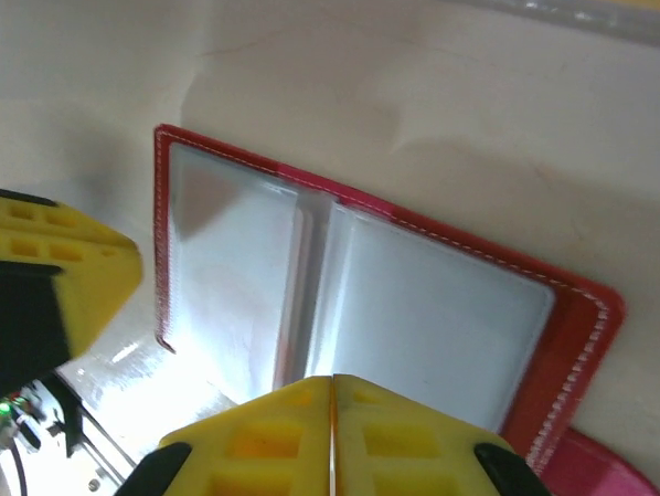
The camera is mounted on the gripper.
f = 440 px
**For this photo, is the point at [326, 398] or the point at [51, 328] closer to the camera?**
the point at [326, 398]

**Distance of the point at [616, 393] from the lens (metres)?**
0.102 metres

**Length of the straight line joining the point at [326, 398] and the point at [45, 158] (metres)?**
0.230 metres

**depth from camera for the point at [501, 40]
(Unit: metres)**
0.094 metres

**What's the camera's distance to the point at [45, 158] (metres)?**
0.232 metres

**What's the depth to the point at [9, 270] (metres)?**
0.123 metres

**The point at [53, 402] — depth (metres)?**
0.314 metres

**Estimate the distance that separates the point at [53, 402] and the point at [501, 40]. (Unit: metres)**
0.361 metres

